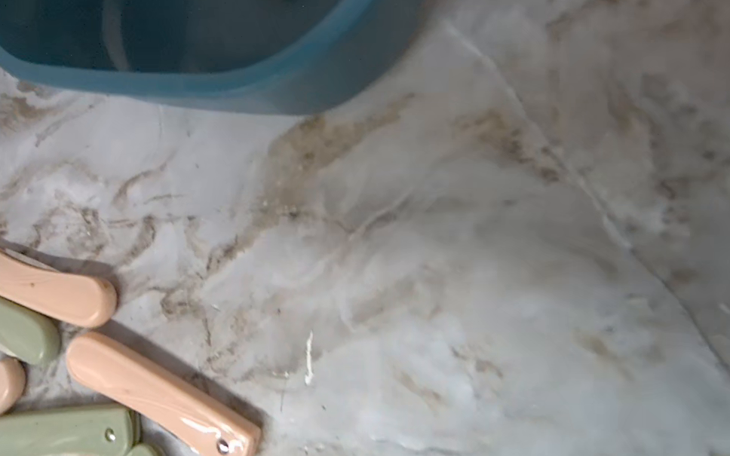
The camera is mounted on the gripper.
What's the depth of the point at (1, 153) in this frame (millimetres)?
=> 238 mm
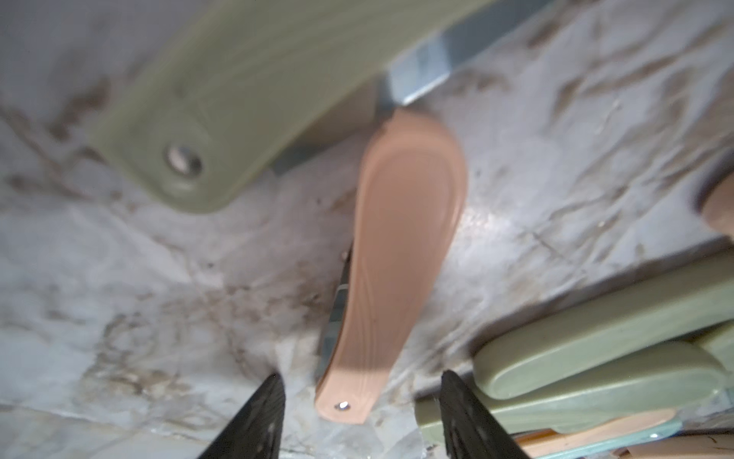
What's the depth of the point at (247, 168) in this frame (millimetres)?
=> 53 mm
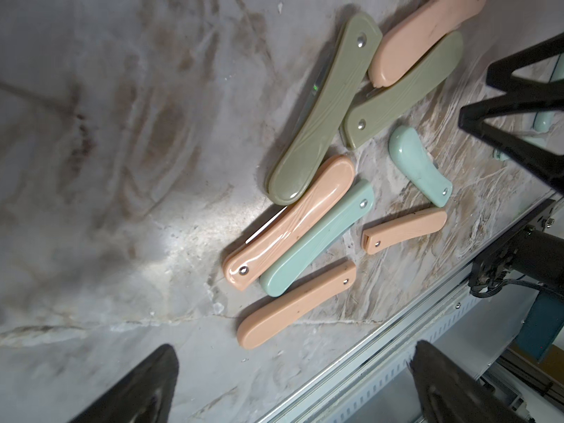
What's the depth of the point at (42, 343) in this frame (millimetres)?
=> 113 mm
